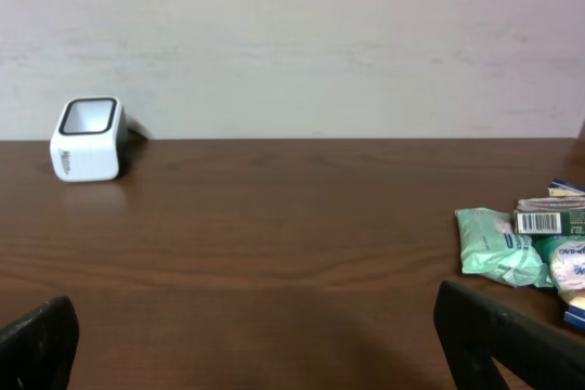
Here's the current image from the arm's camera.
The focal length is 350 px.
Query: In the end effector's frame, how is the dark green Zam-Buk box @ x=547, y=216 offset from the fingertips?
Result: Right by 10.9 in, down by 3.2 in and forward by 8.5 in.
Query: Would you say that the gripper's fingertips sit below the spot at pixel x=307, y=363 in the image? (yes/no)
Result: No.
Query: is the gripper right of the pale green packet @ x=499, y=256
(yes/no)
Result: No
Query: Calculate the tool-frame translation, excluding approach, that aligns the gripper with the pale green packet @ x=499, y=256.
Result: Right by 8.9 in and down by 4.3 in.
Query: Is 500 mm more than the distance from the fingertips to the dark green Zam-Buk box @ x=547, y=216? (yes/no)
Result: Yes
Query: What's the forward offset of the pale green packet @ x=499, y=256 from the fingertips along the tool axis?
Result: Approximately 7.6 in.
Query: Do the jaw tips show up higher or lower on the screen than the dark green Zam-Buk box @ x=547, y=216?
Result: Lower.
